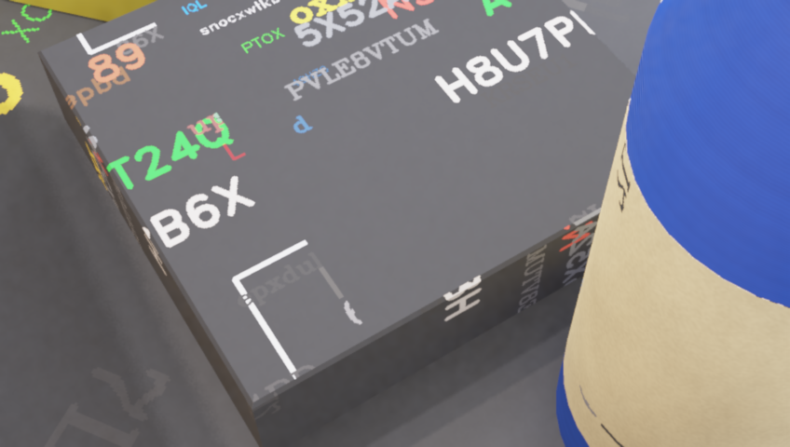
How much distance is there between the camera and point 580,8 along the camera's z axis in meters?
0.299

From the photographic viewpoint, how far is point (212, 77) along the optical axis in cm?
25.2

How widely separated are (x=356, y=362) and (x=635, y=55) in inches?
4.82

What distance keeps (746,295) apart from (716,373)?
2.2 cm

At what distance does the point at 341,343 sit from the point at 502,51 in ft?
0.270

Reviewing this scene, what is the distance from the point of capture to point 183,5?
0.868 feet

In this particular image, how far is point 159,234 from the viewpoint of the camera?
9.02 inches

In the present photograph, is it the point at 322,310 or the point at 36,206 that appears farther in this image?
the point at 36,206

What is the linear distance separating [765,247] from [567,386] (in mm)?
87

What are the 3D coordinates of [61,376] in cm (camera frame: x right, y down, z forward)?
(-7.2, 3.3, 24.1)

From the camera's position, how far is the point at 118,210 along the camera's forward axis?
0.867ft

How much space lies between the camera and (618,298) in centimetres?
17.5

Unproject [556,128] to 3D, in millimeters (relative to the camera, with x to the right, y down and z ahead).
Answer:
(35, -21, 243)

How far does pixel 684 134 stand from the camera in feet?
0.454

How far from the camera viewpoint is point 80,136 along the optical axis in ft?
0.857

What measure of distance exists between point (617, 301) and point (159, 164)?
10.9 centimetres

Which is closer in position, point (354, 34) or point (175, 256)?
point (175, 256)

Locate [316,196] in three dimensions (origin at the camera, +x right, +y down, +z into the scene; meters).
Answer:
(-0.017, -0.006, 0.234)

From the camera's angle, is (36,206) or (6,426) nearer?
(6,426)

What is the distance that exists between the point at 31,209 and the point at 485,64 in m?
0.113

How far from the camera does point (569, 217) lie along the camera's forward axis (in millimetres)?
230
